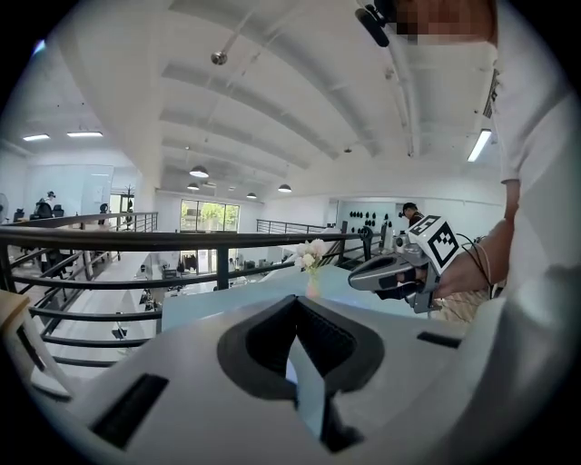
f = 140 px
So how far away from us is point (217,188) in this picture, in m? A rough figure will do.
about 5.78 m

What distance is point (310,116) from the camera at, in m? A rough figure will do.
about 2.89 m

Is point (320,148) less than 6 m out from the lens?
yes

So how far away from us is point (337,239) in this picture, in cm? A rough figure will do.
about 151 cm

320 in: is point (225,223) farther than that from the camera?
no

